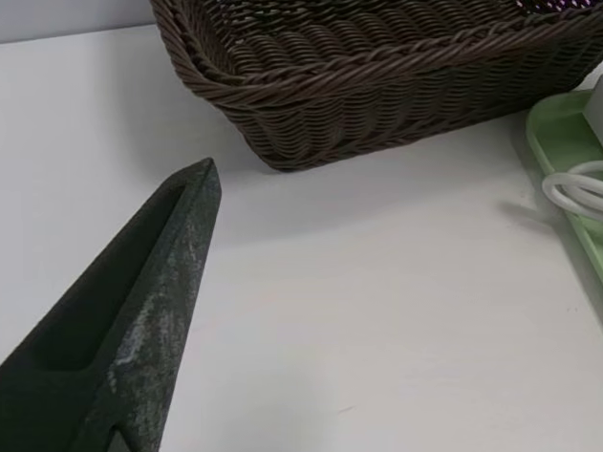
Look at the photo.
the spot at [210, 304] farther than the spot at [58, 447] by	27.1 cm
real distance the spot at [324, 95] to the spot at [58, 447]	25.1 cm
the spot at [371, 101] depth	33.4 cm
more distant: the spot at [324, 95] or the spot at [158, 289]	The spot at [324, 95]
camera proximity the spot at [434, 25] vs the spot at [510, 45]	The spot at [510, 45]
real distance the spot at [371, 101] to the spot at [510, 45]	8.0 cm
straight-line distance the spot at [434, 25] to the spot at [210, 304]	26.6 cm
